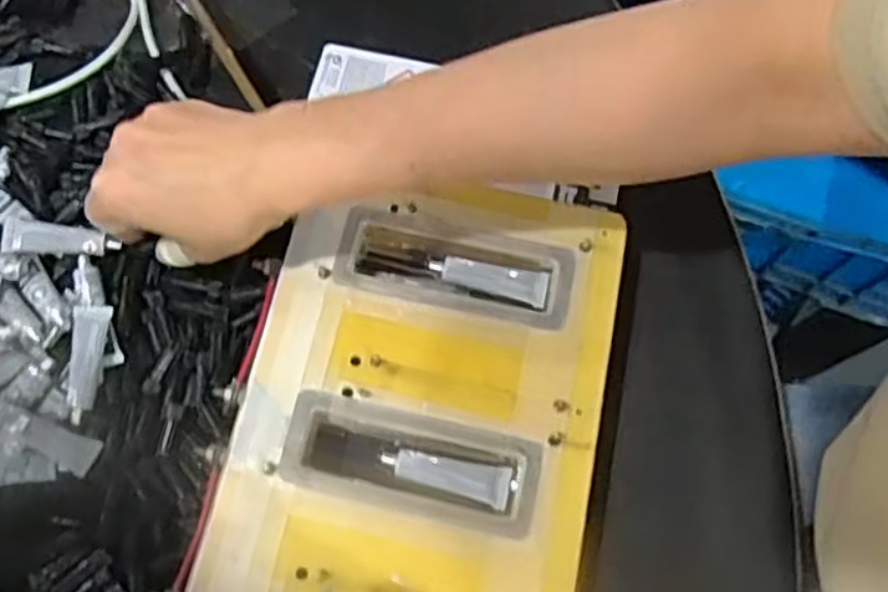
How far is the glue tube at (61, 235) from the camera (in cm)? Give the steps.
Edge pixels: (0, 237), (122, 243)
Physical size ≈ 6.4 cm
Size in the image = √((122 - 0)² + (243 - 237)²) = 122 px
Focal length ≈ 830 px
Distance from the camera = focal length · physical size / size in the image = 830 · 6.4 / 122 = 43.5 cm
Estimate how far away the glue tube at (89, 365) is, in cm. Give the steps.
Edge pixels: (89, 305), (78, 424)
Physical size ≈ 5.9 cm
Size in the image = √((89 - 78)² + (424 - 305)²) = 120 px
Distance from the camera = focal length · physical size / size in the image = 830 · 5.9 / 120 = 40.8 cm
